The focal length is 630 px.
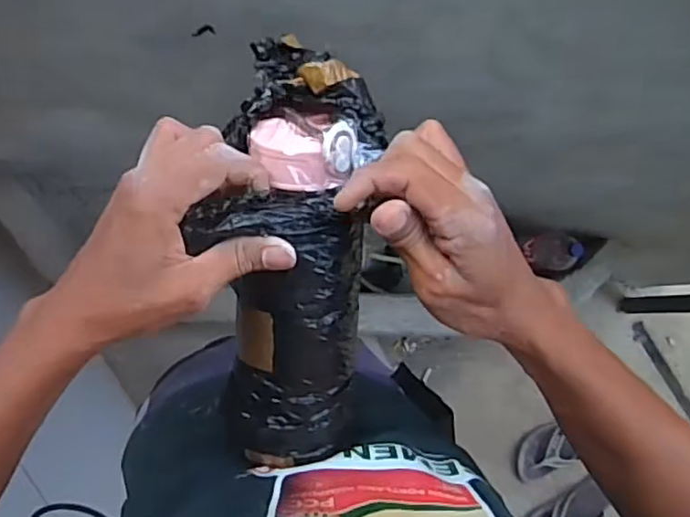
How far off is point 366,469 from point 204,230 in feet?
0.661

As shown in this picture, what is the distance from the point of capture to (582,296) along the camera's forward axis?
142.2 centimetres

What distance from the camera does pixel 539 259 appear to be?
1455 mm

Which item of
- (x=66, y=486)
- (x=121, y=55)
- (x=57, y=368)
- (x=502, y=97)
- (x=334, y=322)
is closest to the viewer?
(x=57, y=368)

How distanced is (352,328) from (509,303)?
0.118 metres

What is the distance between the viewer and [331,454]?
17.47 inches

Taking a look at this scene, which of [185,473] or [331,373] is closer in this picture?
[331,373]

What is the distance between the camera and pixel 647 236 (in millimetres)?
1527

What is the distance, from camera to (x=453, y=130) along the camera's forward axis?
87.9 centimetres

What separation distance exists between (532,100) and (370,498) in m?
0.634

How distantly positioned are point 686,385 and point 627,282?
29.0 centimetres

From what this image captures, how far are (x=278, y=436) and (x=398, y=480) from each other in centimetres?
8.7

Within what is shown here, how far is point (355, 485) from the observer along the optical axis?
1.326ft

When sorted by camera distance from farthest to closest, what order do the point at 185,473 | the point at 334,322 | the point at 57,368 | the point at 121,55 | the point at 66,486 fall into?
the point at 66,486
the point at 121,55
the point at 185,473
the point at 334,322
the point at 57,368

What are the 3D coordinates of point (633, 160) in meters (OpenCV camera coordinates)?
(0.668, -0.227, 1.461)

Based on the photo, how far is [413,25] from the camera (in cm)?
63.7

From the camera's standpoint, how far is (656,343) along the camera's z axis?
5.192 feet

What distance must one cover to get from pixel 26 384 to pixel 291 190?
17.8cm

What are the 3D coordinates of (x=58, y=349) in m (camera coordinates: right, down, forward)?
(-0.154, 0.049, 0.336)

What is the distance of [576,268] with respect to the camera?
137.5 centimetres

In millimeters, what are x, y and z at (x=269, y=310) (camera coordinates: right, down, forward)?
(-47, 32, 387)

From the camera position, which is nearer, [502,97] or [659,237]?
[502,97]

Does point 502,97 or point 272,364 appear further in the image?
point 502,97
